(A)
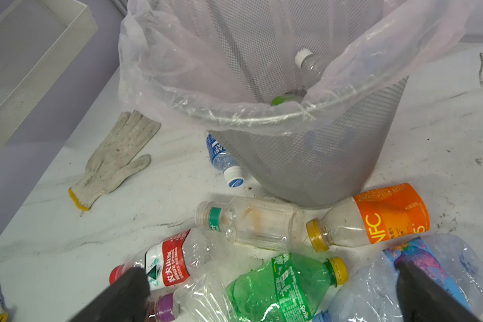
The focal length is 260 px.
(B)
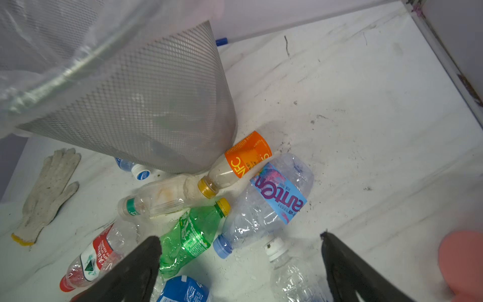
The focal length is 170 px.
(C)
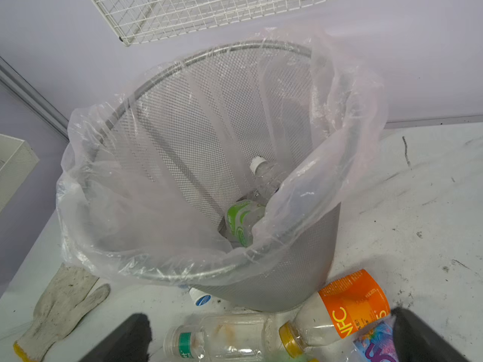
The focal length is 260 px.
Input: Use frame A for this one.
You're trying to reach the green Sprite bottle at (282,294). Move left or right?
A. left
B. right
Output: B. right
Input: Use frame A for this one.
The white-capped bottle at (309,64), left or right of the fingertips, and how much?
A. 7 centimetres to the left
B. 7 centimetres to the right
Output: B. 7 centimetres to the right
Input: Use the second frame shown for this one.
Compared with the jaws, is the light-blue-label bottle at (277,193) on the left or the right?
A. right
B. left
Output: A. right
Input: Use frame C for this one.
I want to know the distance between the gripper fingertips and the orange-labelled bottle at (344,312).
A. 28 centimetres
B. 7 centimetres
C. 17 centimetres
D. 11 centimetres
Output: A. 28 centimetres
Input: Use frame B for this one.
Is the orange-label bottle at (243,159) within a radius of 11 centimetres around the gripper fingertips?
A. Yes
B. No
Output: B. No
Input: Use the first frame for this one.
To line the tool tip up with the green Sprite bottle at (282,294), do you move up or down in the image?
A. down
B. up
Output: A. down
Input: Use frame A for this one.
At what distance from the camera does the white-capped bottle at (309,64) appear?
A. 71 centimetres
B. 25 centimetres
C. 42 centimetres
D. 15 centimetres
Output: C. 42 centimetres
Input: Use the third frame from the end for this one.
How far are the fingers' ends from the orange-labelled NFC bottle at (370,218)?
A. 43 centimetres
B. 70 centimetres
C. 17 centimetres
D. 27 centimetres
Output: D. 27 centimetres
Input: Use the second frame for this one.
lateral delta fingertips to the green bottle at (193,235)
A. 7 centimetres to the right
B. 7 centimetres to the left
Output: B. 7 centimetres to the left
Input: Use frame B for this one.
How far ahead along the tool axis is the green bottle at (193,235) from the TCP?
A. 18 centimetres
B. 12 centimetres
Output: B. 12 centimetres
